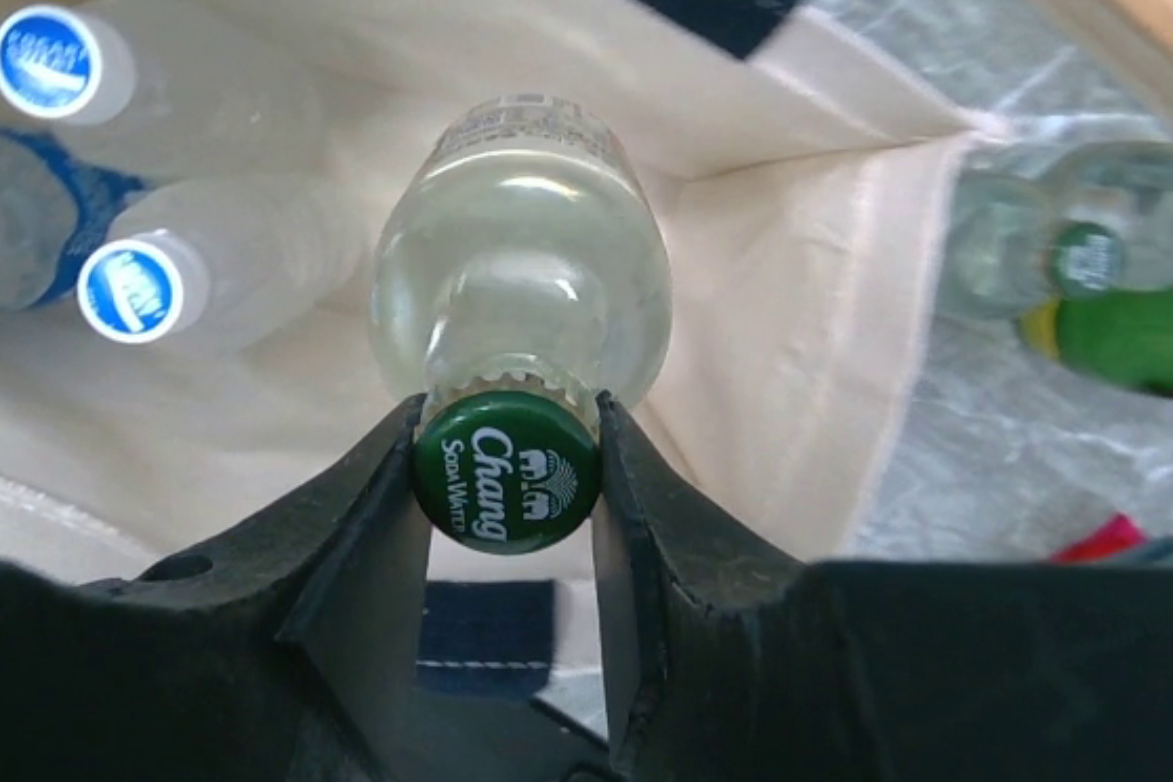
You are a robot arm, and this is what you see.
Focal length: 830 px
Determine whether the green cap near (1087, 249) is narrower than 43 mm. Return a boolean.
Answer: True
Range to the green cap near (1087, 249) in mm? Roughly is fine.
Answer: About 283 mm.
